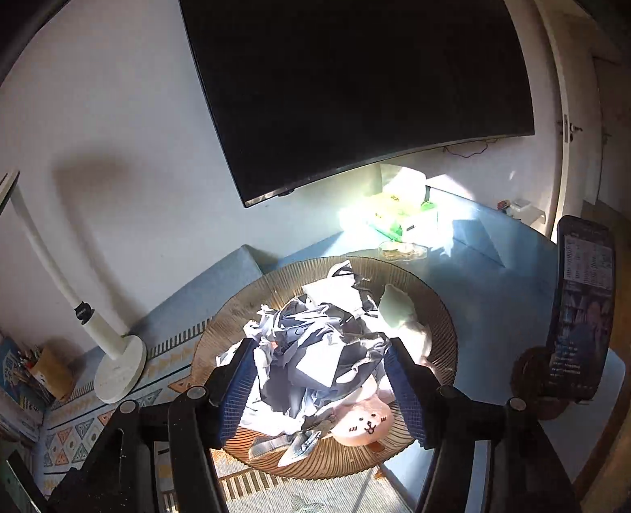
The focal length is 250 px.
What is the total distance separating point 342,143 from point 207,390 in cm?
35.9

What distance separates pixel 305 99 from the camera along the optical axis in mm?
299

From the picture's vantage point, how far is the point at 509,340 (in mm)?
230

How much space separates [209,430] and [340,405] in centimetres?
14.4

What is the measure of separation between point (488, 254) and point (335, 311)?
0.319 meters

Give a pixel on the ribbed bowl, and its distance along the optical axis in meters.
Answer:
(438, 315), 0.226 meters

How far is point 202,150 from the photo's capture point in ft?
1.189

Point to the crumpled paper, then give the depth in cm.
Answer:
(316, 356), 18.1 cm

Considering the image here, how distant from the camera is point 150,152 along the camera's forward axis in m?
0.323

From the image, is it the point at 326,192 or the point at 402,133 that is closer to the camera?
the point at 402,133

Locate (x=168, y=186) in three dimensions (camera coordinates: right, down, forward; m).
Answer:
(-0.249, -0.124, 0.363)

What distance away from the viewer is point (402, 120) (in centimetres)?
36.6

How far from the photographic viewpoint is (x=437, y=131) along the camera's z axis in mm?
401

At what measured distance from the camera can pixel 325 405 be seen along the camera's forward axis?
171 millimetres

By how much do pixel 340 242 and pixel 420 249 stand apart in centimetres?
16.5

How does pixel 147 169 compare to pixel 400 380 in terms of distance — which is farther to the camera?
pixel 147 169

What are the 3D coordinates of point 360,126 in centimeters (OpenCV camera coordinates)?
(6.8, -20.3, 34.6)

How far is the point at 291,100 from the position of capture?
29.3 centimetres

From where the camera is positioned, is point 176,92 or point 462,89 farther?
point 462,89
